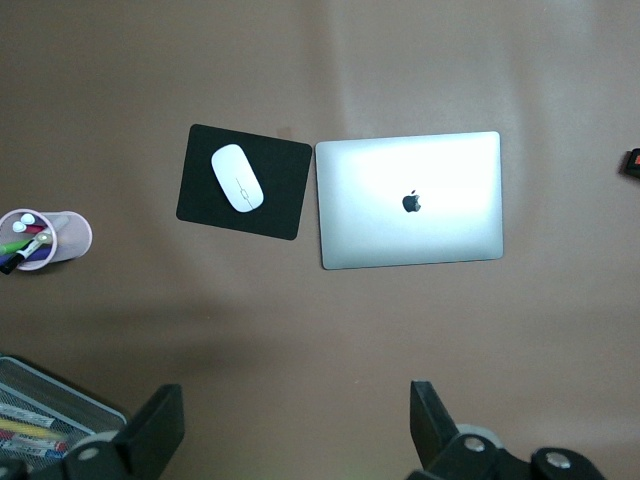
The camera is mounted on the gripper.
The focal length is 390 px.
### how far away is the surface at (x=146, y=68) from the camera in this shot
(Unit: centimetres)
63.5

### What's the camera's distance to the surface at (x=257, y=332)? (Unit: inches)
26.3

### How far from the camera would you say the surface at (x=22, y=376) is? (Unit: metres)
0.637

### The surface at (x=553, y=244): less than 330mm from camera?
No.

